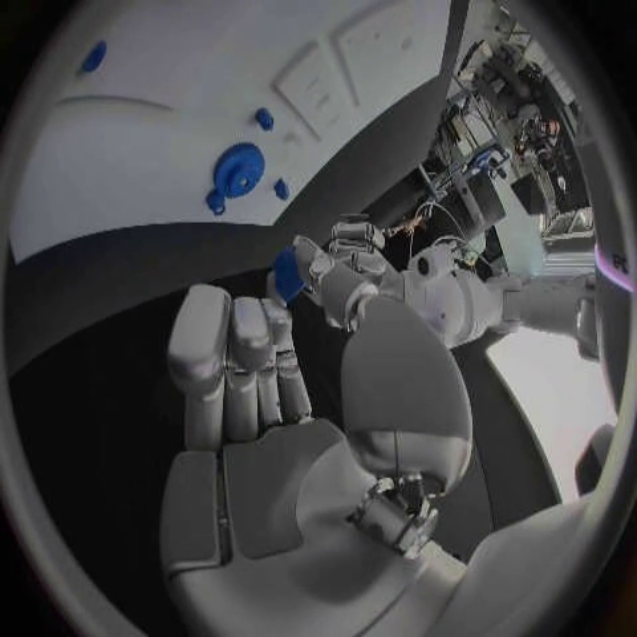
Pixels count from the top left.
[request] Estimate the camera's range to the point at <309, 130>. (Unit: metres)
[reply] 0.178 m
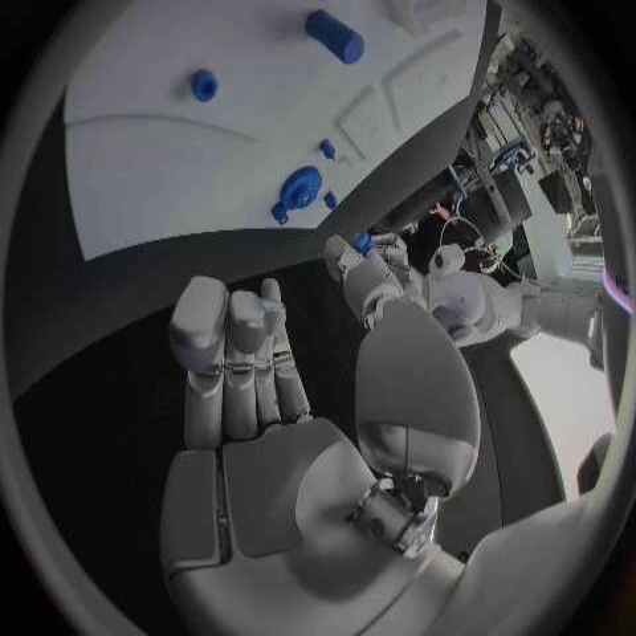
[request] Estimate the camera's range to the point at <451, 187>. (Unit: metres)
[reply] 1.006 m
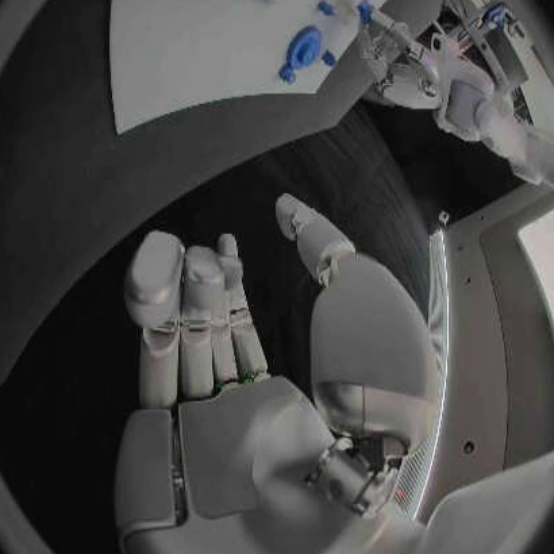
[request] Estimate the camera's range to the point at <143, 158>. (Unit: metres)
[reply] 0.165 m
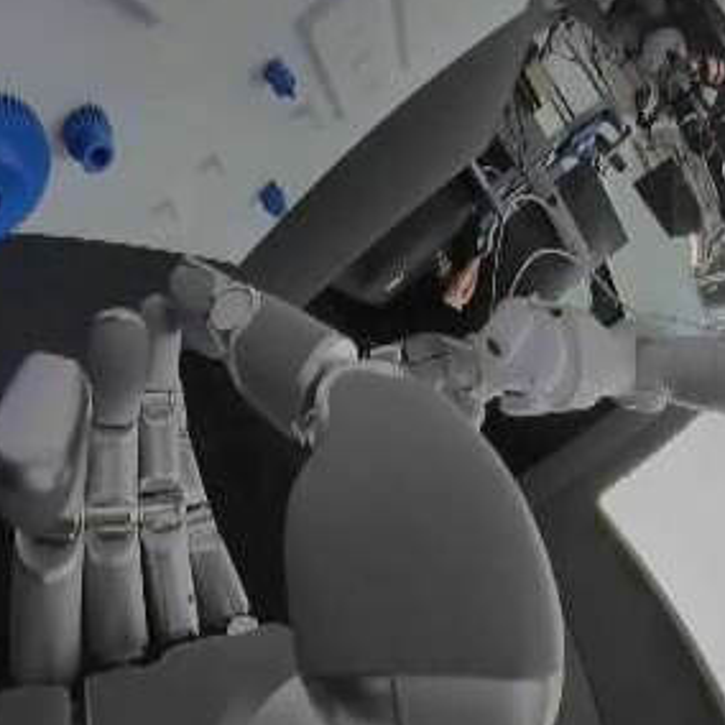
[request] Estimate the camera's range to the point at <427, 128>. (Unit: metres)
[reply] 0.424 m
